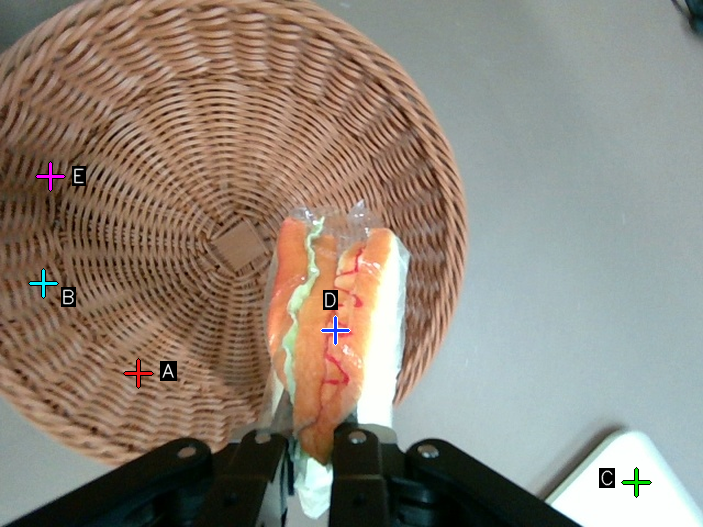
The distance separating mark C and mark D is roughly forty-eight centimetres.
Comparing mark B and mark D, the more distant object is mark B.
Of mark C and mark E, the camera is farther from mark C.
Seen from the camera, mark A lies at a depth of twenty-nine centimetres.
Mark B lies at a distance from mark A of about eight centimetres.
